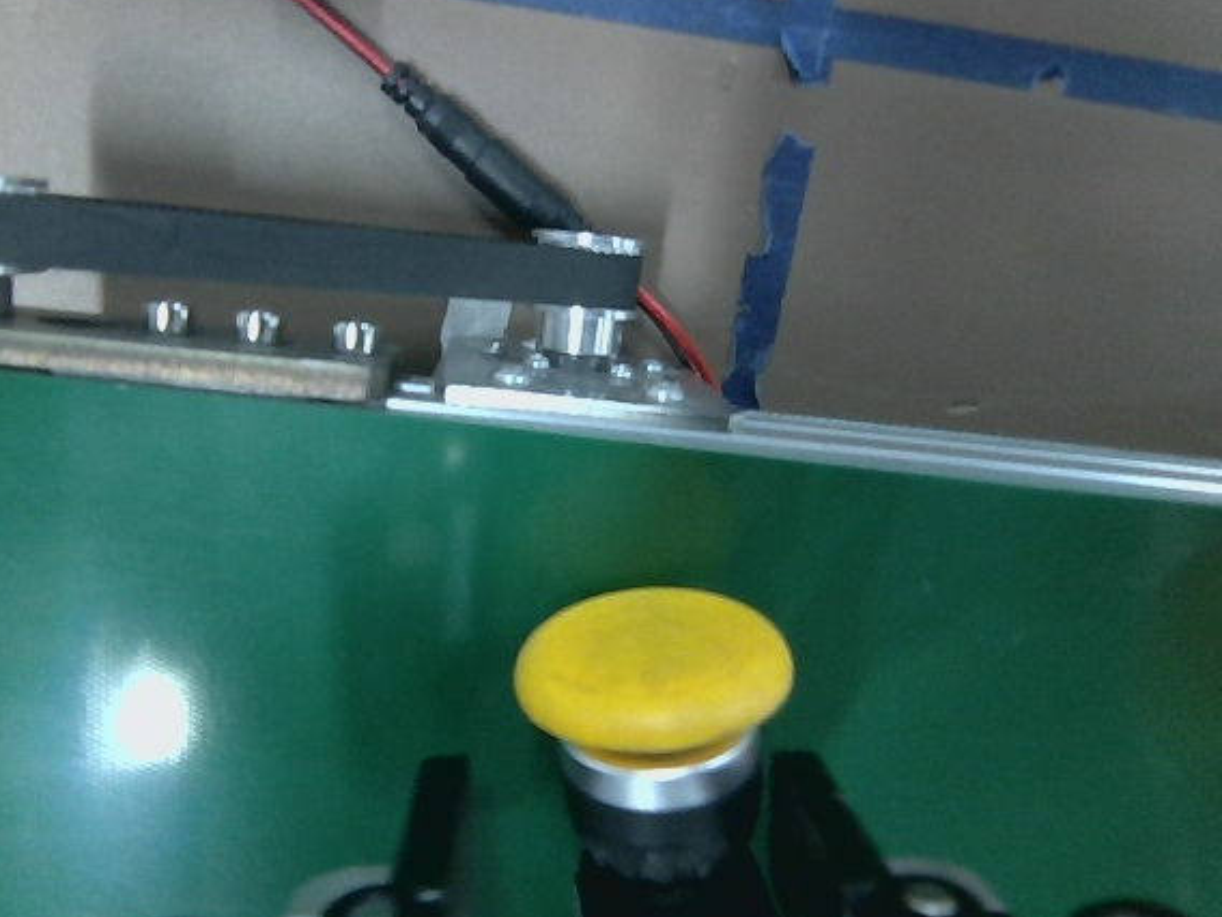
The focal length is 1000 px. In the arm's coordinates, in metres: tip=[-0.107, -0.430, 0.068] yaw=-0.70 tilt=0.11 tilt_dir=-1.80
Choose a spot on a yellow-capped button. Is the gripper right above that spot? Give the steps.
Yellow-capped button: at (655, 670)
Where the gripper would land: (616, 811)
Offset right in the image: about 0.003 m
Offset up in the image: about 0.032 m
Image right, in the arm's axes = (cos(yaw), sin(yaw)) = (cos(-0.70), sin(-0.70)) = (0.765, -0.644)
Image up, in the arm's axes = (-sin(yaw), cos(yaw)) = (0.644, 0.765)
Move = offset right * image right + offset up * image up = 0.003 * (0.765, -0.644) + 0.032 * (0.644, 0.765) = (0.023, 0.023) m
Goal = tip + move = (-0.107, -0.430) + (0.023, 0.023) = (-0.084, -0.407) m
Distance to move = sqrt(0.023^2 + 0.023^2) = 0.033 m
Lined up (within 0.02 m)? 0.033 >= 0.02, so no
